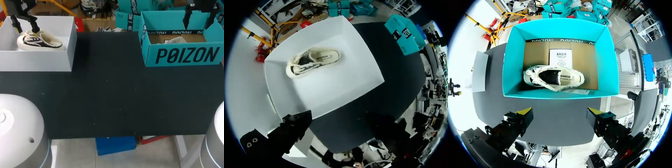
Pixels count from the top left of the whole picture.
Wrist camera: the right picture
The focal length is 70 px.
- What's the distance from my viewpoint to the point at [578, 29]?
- Looks like 25 cm.
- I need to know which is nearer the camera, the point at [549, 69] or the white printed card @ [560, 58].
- Closer: the point at [549, 69]
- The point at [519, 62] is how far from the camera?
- 30 cm.
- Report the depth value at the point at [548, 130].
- Estimated at 35 cm.
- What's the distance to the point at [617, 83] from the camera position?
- Close to 20 cm.
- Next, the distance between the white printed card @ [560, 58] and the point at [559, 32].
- It comes to 13 cm.
